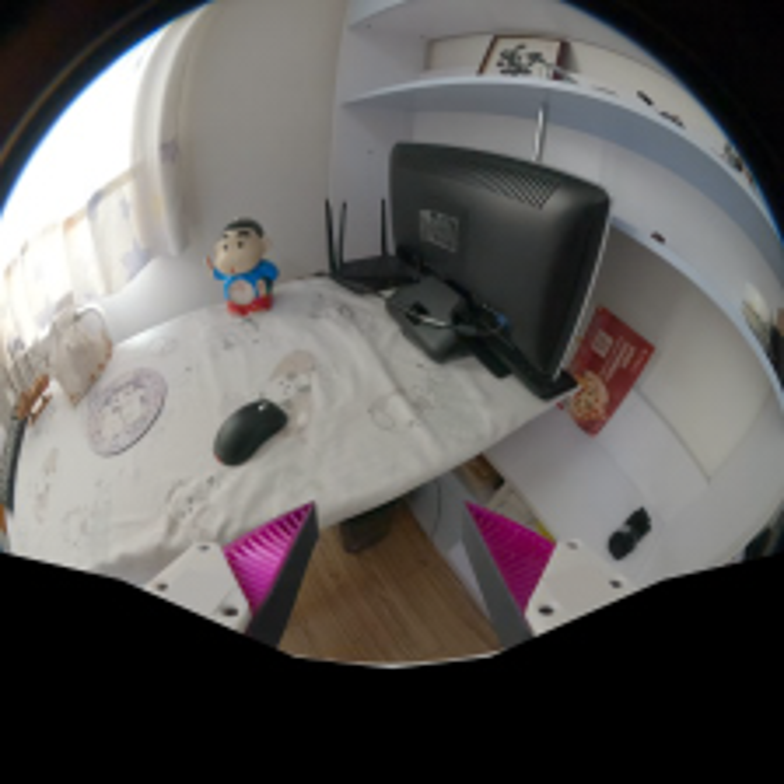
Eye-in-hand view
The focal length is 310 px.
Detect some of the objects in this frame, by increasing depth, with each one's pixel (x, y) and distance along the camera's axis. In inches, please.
1. black computer monitor: [523, 239], 13.8 in
2. black computer mouse: [257, 425], 16.3 in
3. cartoon boy figurine: [243, 267], 21.4 in
4. red paper box: [610, 355], 22.2 in

